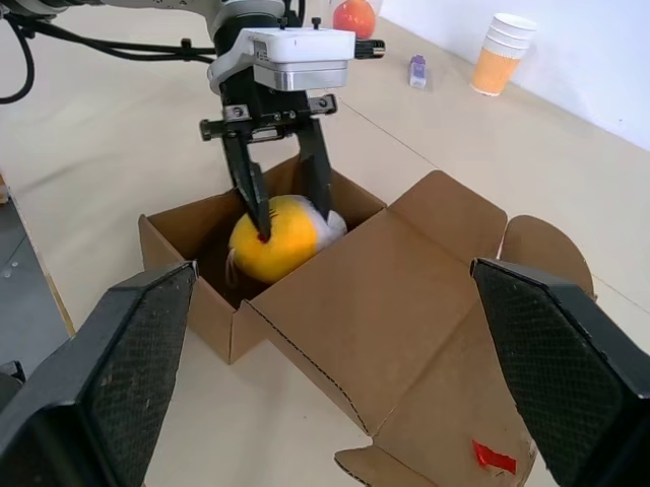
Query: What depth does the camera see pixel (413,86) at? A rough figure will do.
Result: roughly 64 centimetres
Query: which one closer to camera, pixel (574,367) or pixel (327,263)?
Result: pixel (574,367)
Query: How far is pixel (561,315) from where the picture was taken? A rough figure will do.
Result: roughly 7 centimetres
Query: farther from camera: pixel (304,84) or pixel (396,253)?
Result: pixel (396,253)
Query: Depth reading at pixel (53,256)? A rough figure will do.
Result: roughly 29 centimetres
